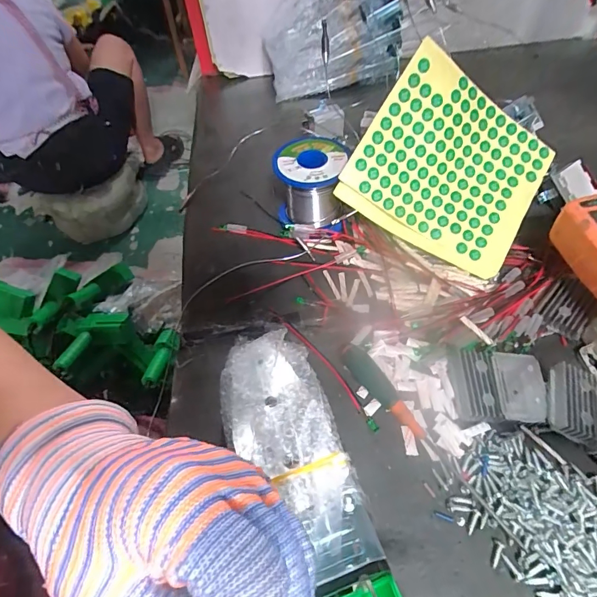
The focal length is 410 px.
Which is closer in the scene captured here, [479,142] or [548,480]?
[548,480]

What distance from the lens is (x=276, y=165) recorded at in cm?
35.4

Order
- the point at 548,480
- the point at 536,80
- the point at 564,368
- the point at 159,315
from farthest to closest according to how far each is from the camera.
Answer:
the point at 159,315 > the point at 536,80 > the point at 564,368 > the point at 548,480

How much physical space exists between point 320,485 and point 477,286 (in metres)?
0.203

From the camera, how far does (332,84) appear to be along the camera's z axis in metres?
0.525

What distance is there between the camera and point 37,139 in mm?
1361

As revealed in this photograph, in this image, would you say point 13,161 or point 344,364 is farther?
point 13,161

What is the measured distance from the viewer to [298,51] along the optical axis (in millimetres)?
495

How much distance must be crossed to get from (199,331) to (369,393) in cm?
14.0

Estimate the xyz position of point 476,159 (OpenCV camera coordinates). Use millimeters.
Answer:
(150, -117, 348)

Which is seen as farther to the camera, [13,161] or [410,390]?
[13,161]

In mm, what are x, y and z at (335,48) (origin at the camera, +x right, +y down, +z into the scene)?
(44, -299, 493)

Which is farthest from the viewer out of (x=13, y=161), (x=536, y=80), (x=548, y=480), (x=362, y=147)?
(x=13, y=161)

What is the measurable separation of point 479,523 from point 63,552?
0.213 meters

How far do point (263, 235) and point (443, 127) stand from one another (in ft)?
0.582

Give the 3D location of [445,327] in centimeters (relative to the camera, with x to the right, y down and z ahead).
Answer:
(11.0, 2.2, 31.1)

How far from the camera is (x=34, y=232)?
1.667m

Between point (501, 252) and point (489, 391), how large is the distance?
0.432ft

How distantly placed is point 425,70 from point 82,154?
1.384 m

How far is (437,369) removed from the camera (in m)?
0.295

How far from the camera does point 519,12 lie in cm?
54.9

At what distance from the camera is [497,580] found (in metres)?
0.224

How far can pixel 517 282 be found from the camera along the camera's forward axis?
0.333 metres
